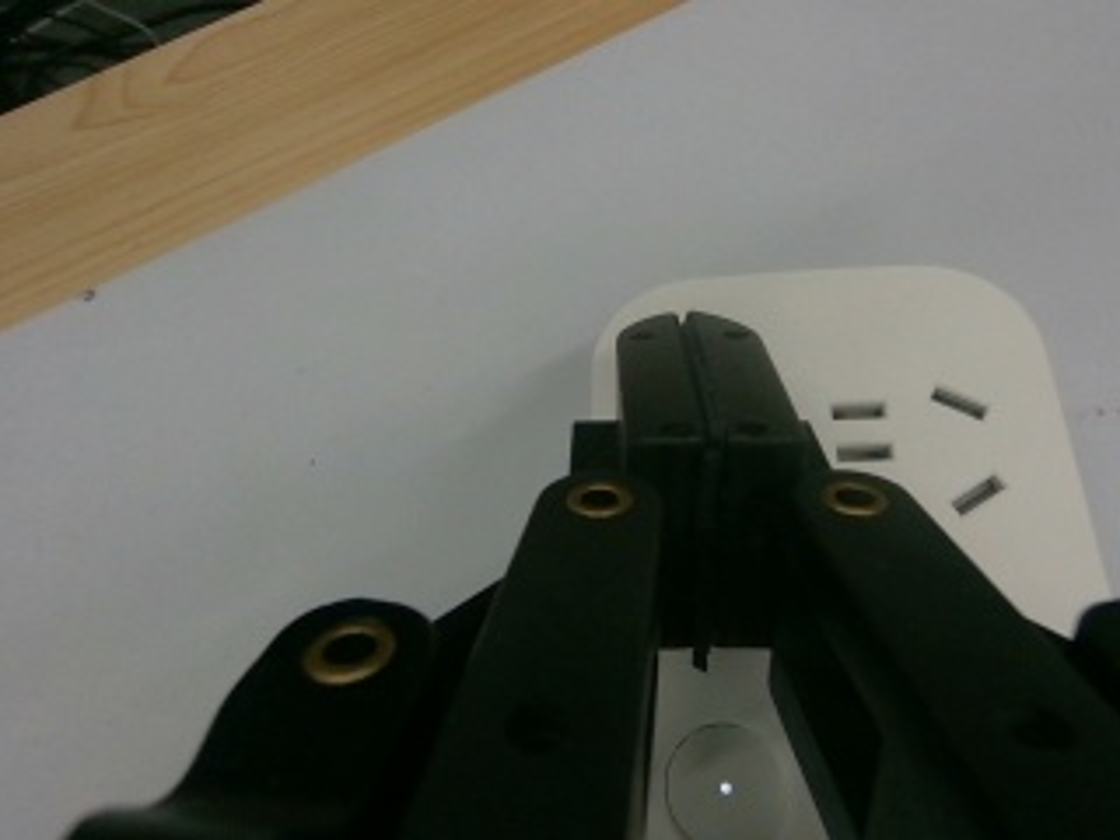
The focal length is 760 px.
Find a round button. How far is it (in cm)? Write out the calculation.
Location: (722, 789)
Endpoints: (666, 780), (778, 780)
Apparent size = 778 - 666 = 112 px
Real size: about 1.3 cm
Depth = focal length * real size / apparent size = 760 * 1.3 / 112 = 8.8 cm
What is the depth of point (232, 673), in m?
0.13
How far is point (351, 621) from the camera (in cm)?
6.4
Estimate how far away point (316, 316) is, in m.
0.17
